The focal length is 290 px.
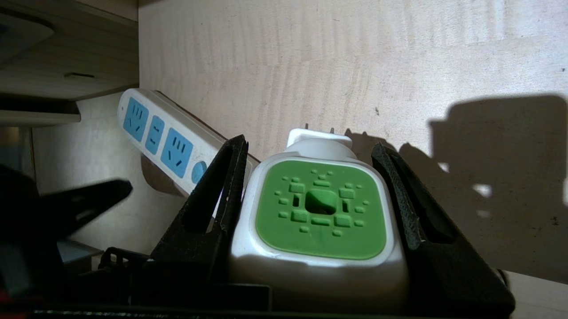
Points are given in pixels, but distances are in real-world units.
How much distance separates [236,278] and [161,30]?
31.1cm

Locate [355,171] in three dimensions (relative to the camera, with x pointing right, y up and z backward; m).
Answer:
(0.022, -0.004, -0.090)

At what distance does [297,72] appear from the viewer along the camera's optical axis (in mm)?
215

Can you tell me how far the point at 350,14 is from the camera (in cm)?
19.1

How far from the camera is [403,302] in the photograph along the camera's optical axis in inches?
2.76

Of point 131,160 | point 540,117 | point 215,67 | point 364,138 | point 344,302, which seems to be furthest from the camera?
point 131,160

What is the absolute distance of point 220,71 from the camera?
10.16 inches

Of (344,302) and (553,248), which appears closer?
(344,302)

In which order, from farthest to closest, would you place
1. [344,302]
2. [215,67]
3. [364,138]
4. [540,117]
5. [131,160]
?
[131,160] → [215,67] → [364,138] → [540,117] → [344,302]

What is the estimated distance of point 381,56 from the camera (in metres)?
0.18

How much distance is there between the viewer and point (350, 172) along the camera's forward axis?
0.09 metres

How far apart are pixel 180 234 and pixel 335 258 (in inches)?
1.58

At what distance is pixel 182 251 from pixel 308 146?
0.182ft

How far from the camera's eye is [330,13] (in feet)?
0.65

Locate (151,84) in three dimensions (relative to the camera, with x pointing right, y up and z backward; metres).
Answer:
(-0.153, 0.086, -0.321)

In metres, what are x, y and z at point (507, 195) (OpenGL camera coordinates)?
(0.119, -0.019, -0.151)

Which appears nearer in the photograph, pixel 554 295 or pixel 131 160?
pixel 554 295

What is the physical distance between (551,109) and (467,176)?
0.05 meters

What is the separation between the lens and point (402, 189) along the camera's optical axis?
93 millimetres

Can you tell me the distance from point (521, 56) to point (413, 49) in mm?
53

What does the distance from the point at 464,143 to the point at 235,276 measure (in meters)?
0.15

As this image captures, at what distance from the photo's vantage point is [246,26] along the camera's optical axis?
9.43 inches

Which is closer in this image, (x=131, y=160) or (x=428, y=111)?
(x=428, y=111)
